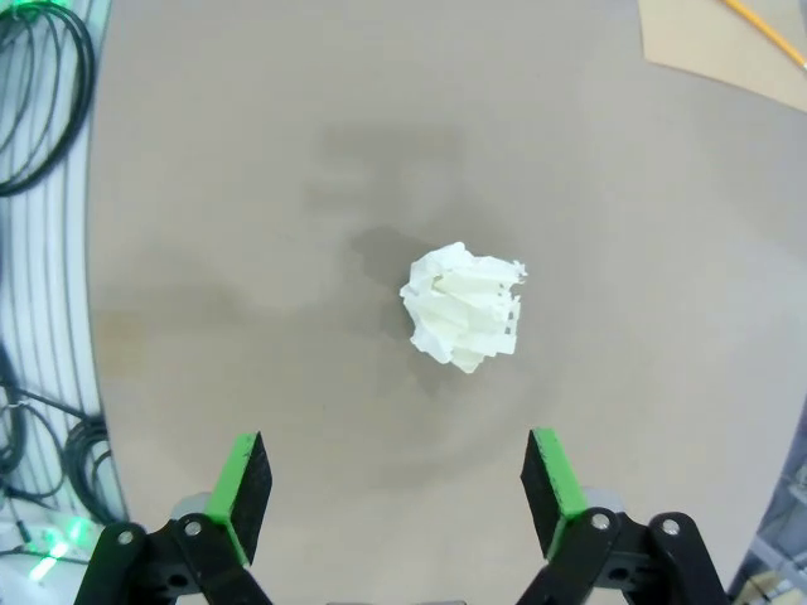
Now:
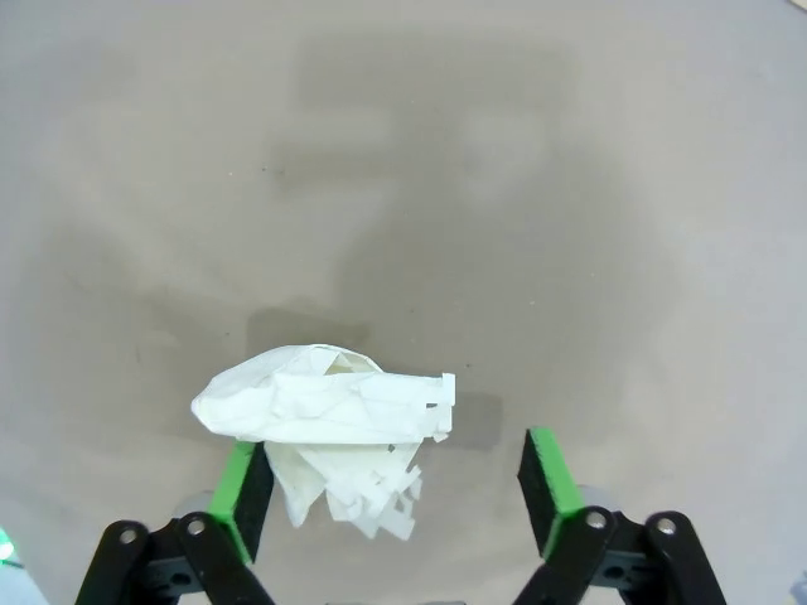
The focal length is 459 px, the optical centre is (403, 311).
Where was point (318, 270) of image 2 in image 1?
[440, 229]
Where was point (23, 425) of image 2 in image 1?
[197, 353]
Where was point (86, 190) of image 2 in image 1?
[298, 182]
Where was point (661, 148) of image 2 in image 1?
[606, 163]
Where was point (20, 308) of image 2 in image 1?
[225, 258]
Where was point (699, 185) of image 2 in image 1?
[629, 182]
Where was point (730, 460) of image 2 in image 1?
[681, 354]
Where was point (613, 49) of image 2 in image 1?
[579, 115]
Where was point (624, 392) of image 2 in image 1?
[603, 299]
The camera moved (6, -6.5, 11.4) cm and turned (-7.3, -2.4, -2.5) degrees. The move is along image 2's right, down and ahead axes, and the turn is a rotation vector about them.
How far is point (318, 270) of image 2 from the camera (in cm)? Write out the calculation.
In image 1: (440, 229)
Lens distortion: small
Corrected for the turn = (440, 229) rotated by (7.3, 2.4, 2.5) degrees = (466, 169)
Shift in x = 466 - 318 = 148 px
Pixels from centre = 466 - 403 = 63 px
Depth = (focal length * move right - pixels from centre * move ahead) / shift = (459 * 6 - 63 * 11.4) / 148 = (2754 - 718.2) / 148 = 2035.8 / 148 = 13.8 cm
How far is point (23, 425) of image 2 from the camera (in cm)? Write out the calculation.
In image 1: (197, 353)
Lens distortion: too large to triangulate
Estimated depth: about 15.4 cm
